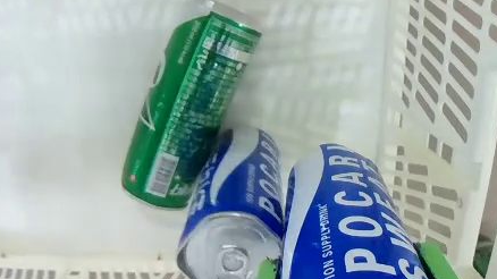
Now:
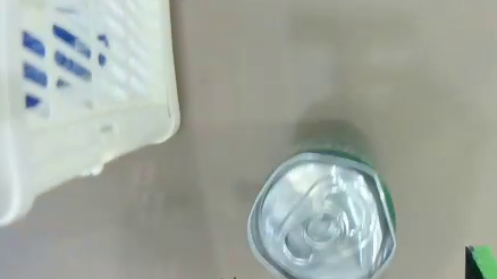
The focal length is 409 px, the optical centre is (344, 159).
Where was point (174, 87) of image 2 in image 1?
hidden
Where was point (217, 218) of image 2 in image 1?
out of view
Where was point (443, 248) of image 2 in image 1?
out of view
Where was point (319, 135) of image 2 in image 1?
hidden
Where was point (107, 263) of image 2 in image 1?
out of view
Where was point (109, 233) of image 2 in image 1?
out of view
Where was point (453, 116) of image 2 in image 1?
out of view
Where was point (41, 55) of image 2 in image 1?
out of view
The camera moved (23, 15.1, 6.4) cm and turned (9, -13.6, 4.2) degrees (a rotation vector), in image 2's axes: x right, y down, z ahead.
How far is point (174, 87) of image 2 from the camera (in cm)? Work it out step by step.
Match in image 1: hidden, so can't triangulate
Estimated depth ≈ 25.7 cm
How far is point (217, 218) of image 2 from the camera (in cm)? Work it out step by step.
Match in image 1: out of view, so can't triangulate
Estimated depth ≈ 28.0 cm
